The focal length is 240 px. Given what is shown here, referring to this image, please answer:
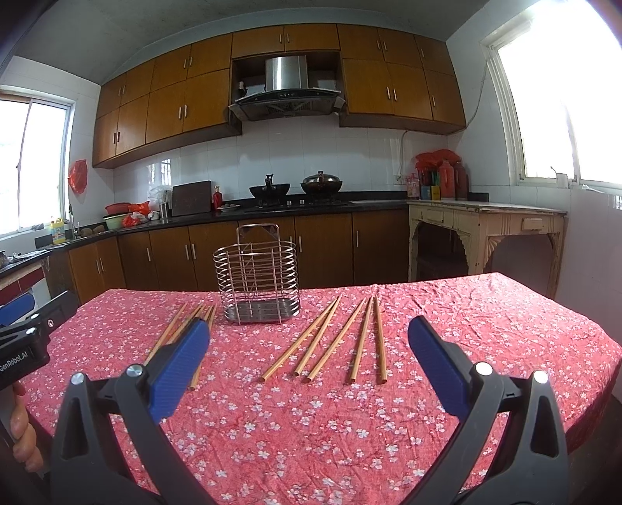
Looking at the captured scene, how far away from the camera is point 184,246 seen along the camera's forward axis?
1545 millimetres

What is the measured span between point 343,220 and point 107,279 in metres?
1.858

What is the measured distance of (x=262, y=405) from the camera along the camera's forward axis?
0.223m

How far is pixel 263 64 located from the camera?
5.167ft

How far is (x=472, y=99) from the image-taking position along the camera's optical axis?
135.7cm

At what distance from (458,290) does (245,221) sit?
1331 mm

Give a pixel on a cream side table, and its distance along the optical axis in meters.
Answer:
[486,218], 0.740 meters

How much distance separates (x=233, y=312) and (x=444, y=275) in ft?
3.778

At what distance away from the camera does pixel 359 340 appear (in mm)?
346

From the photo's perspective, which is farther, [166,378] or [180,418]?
[180,418]

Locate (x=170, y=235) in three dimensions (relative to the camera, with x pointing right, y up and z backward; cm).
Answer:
(-101.7, 13.3, -152.3)

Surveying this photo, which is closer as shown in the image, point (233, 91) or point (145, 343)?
point (145, 343)

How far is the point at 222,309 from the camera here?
469 mm

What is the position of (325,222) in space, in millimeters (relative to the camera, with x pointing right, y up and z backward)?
(100, 199, -1539)

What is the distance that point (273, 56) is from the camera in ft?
4.774

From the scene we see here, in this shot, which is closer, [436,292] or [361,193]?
[436,292]

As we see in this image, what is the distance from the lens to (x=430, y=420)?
0.584 ft

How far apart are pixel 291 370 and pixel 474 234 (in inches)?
34.40
